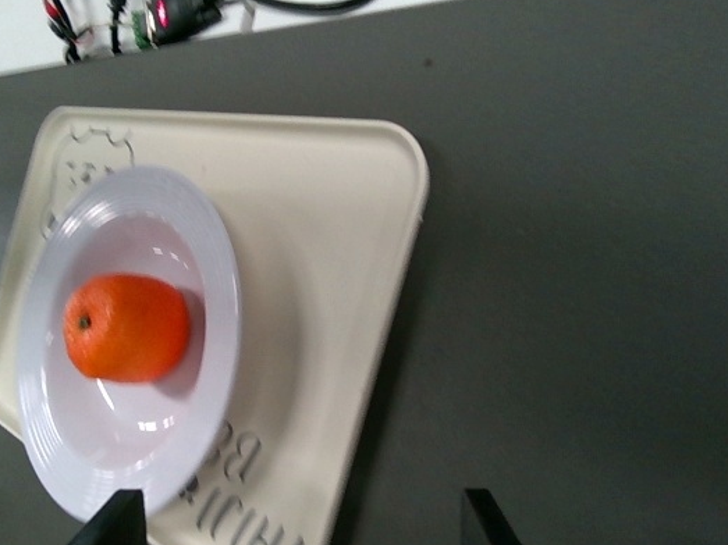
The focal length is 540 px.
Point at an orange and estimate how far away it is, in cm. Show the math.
Pixel: (127, 328)
Edges: (63, 328), (190, 328)
Span in the image = 190 − 63 = 127 px
Real span ≈ 7.4 cm
Distance = focal length × real span ÷ span in the image = 540 × 7.4 ÷ 127 = 31.5 cm
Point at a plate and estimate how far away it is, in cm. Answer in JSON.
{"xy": [99, 437], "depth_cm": 38.2}
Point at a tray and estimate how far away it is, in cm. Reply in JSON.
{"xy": [319, 198], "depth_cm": 30.1}
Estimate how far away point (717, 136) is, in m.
0.204
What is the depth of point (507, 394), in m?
0.234
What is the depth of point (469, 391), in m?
0.243
